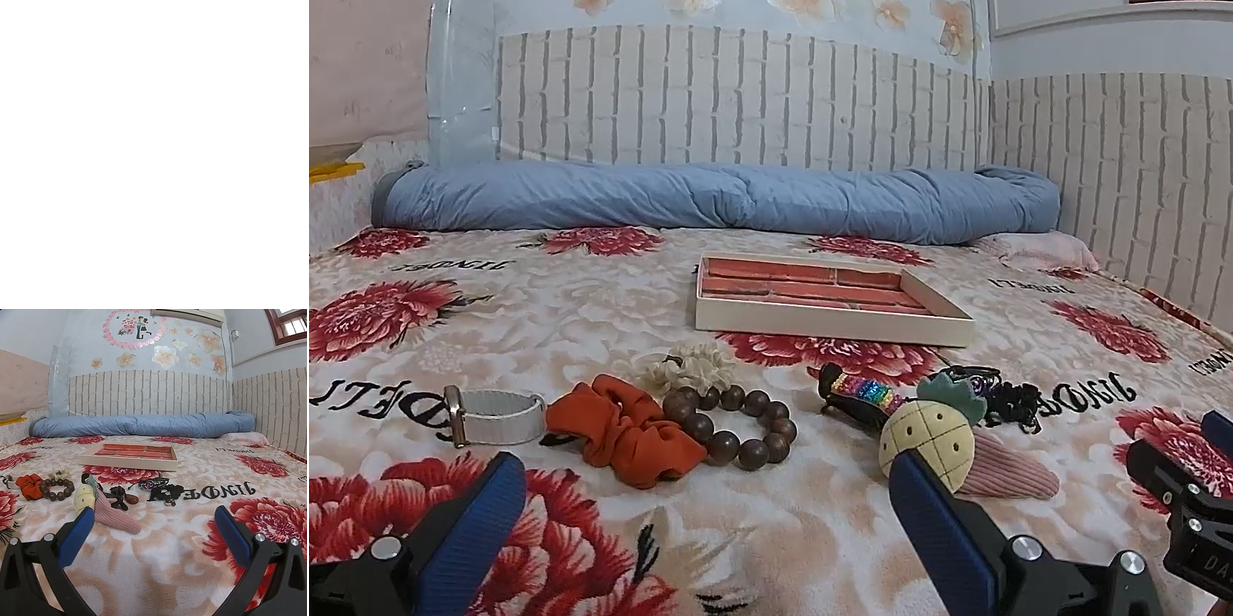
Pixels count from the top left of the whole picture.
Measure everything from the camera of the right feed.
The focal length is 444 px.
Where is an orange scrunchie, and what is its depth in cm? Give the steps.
Position in the image: (627, 431)
Edge pixels: (571, 390), (679, 478)
Size in the image = √((679 - 571)² + (478 - 390)²) = 139 px
True size ≈ 8.3 cm
Depth = focal length × true size / size in the image = 444 × 8.3 / 139 = 26.5 cm
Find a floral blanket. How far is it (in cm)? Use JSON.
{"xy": [348, 320], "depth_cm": 42.1}
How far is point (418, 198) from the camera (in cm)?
93.6
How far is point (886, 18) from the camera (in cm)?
119.4
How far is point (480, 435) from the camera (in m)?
0.258
